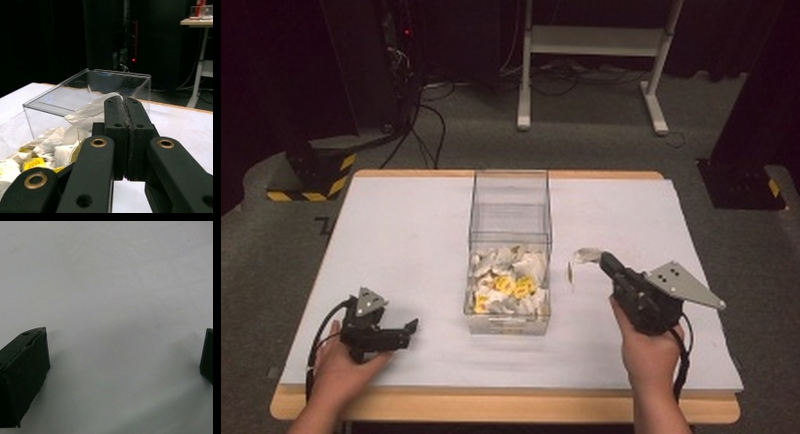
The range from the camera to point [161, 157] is 6 centimeters.
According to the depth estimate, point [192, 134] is 39 centimeters from the camera.
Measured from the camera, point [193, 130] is 40 centimeters away.
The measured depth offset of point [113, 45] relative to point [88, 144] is 179 centimeters.
